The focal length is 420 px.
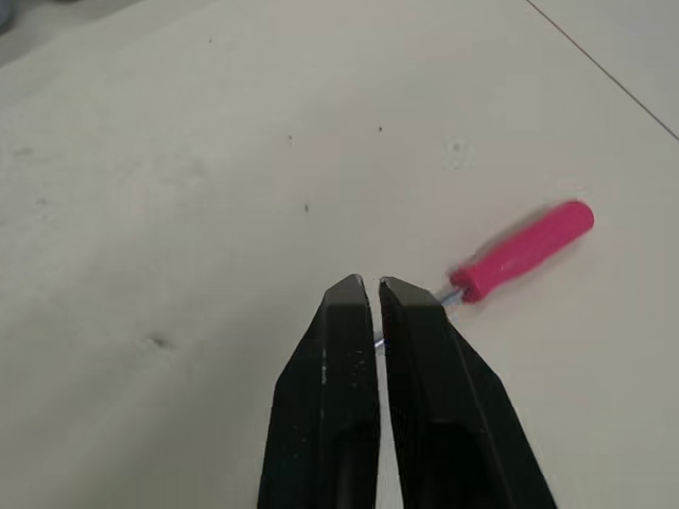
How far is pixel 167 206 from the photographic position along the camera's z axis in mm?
189

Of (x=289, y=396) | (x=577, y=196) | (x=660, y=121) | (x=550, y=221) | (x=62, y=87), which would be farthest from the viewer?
(x=660, y=121)

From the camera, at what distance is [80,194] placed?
18.2 cm

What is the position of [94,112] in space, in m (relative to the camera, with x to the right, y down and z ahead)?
(-0.114, -0.068, 0.192)

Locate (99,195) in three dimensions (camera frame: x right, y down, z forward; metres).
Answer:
(-0.107, -0.028, 0.183)

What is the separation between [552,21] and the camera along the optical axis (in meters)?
0.288

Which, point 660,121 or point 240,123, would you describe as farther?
point 660,121

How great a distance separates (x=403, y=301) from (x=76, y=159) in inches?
6.94

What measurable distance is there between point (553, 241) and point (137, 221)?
204 millimetres

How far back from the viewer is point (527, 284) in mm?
222

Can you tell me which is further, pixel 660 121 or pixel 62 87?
pixel 660 121

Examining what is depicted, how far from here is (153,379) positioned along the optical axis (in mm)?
168

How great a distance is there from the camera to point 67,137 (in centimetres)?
18.6

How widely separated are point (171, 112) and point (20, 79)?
6.5 centimetres

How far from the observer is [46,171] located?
180 mm

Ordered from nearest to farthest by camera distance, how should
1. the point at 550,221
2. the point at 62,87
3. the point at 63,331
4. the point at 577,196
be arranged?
the point at 63,331 → the point at 62,87 → the point at 550,221 → the point at 577,196

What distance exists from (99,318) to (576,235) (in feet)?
0.766

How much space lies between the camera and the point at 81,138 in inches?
7.39

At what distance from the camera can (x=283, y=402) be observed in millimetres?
63

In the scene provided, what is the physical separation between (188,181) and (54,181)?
5.6 cm

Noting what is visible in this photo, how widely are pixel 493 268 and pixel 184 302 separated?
0.484 ft

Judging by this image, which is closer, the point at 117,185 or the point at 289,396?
the point at 289,396

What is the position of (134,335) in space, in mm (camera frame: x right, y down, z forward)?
(-85, 32, 171)
